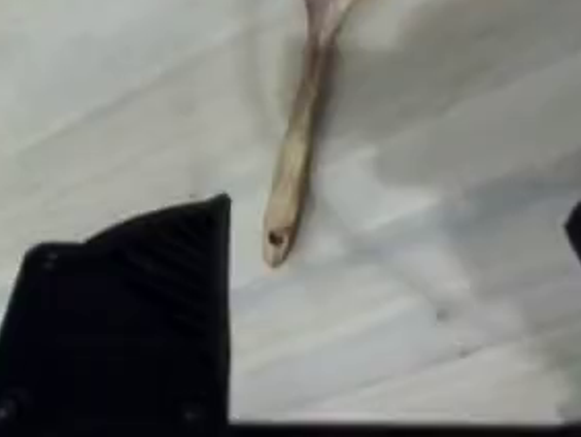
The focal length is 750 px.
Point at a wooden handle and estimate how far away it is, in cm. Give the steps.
Location: (295, 149)
Endpoints: (272, 266), (320, 43)
Size in pixels = √((320 - 272)² + (266 - 43)²) = 228 px
True size ≈ 13.3 cm
Distance = focal length × true size / size in pixels = 750 × 13.3 / 228 = 43.8 cm
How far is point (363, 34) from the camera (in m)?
0.407
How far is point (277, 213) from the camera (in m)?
0.435
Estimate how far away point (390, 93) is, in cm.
41.0
